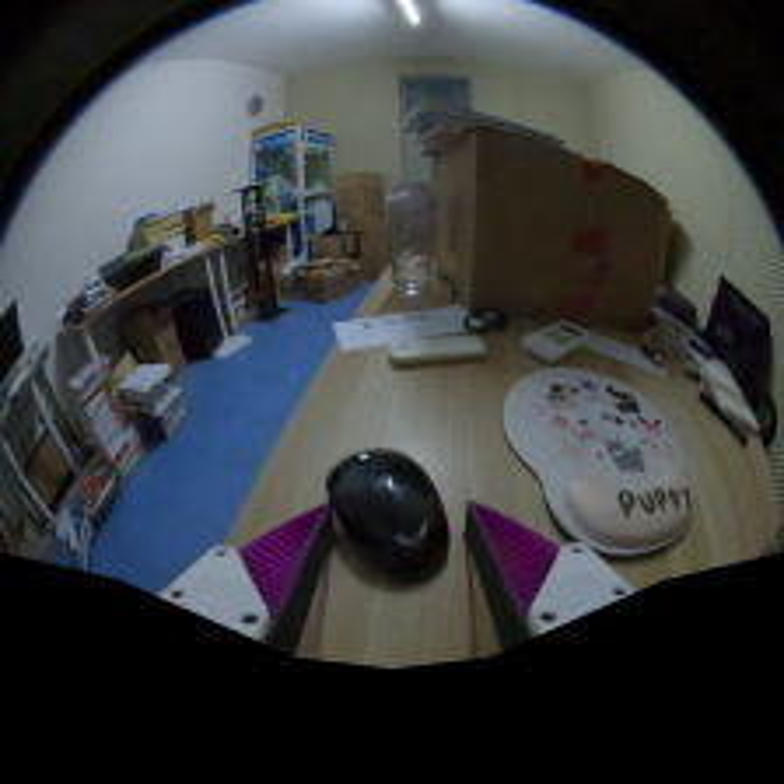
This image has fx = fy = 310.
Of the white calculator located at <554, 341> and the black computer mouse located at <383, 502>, the white calculator is less tall.
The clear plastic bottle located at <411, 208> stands 0.20 metres high.
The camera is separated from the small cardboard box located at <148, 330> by 1.46 metres.
